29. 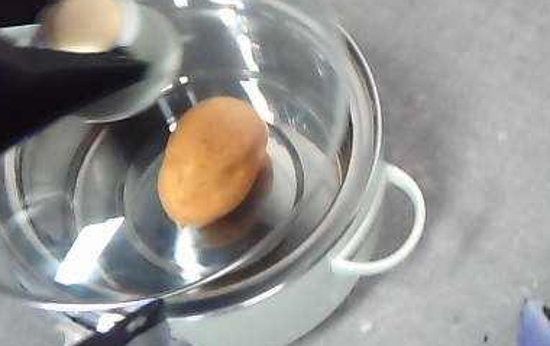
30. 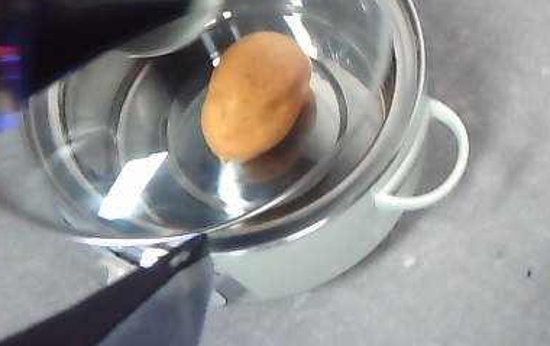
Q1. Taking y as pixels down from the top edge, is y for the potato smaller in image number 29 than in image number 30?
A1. no

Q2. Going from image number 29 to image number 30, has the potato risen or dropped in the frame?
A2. risen

